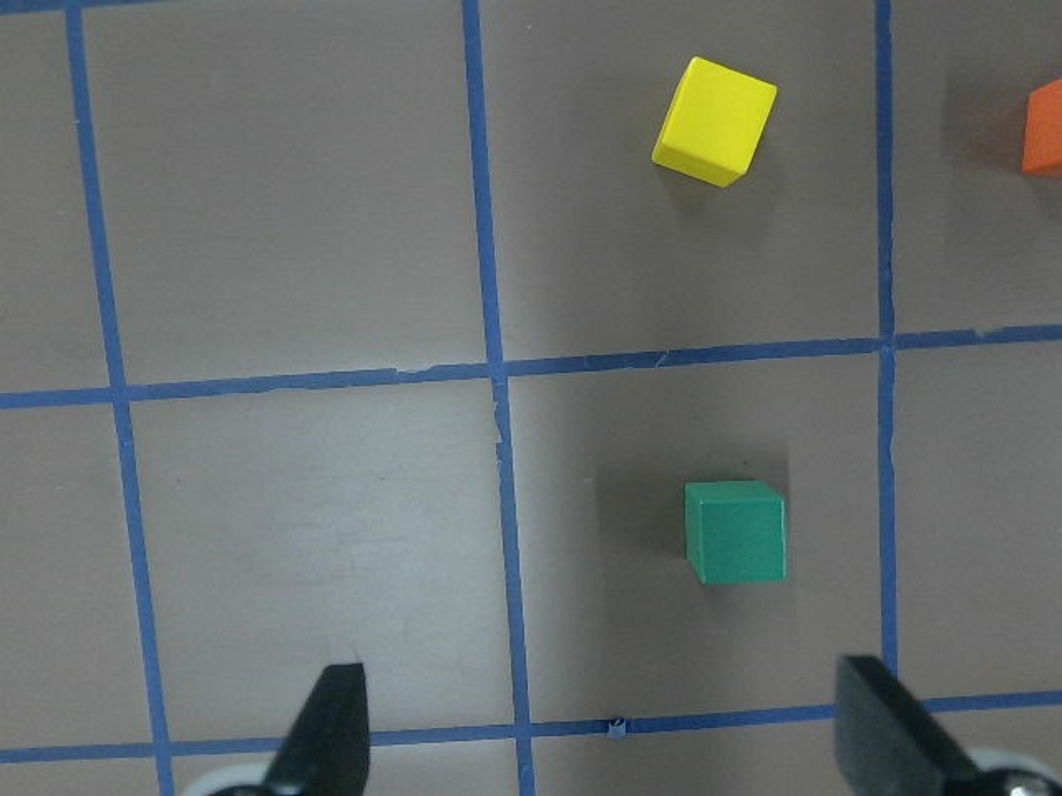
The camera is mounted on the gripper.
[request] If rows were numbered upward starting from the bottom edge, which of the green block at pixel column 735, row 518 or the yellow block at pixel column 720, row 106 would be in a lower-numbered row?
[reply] The green block.
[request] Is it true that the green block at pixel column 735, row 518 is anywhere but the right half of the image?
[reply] No.
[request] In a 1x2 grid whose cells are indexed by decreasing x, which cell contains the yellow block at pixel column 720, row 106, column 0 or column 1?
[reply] Column 0.
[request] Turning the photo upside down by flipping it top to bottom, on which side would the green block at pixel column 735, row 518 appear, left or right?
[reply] Right.
